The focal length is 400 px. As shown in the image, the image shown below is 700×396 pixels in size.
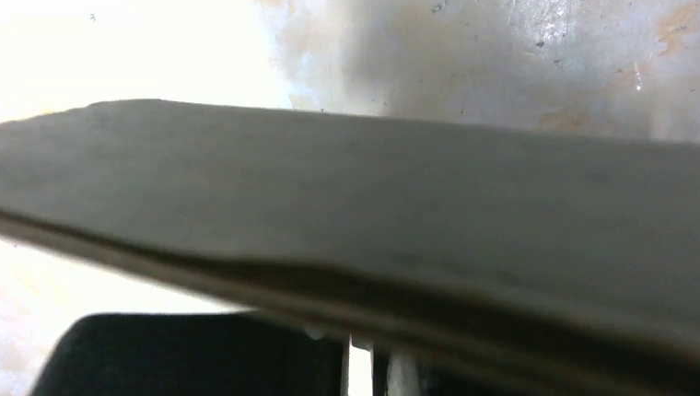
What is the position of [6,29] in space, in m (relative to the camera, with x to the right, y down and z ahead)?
(-0.121, -0.060, 0.143)

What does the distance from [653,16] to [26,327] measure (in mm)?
303

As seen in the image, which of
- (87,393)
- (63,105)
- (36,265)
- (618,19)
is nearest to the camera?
(87,393)

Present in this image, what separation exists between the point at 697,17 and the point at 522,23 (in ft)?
0.18

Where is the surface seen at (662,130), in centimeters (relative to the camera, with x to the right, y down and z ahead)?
(11.1, -2.4, 13.6)

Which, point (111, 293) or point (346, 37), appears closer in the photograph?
point (346, 37)

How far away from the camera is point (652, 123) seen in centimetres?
13.5

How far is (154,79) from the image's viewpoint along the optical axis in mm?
146

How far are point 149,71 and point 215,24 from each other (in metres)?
0.03

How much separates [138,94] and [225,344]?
5.62 inches

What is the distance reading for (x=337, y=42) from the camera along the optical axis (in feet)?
0.44

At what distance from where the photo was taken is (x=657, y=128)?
0.445 ft

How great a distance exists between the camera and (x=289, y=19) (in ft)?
0.43

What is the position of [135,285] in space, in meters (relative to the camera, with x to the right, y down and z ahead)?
(-0.100, 0.041, 0.188)

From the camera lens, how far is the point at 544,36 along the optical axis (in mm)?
127

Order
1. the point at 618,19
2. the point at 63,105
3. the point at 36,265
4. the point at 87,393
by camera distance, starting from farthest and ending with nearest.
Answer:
1. the point at 36,265
2. the point at 63,105
3. the point at 618,19
4. the point at 87,393

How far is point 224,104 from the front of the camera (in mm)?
147

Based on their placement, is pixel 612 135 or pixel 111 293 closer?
pixel 612 135

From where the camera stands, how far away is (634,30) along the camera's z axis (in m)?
0.12

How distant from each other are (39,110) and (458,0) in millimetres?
160

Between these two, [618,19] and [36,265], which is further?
[36,265]

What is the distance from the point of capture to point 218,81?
5.66 inches
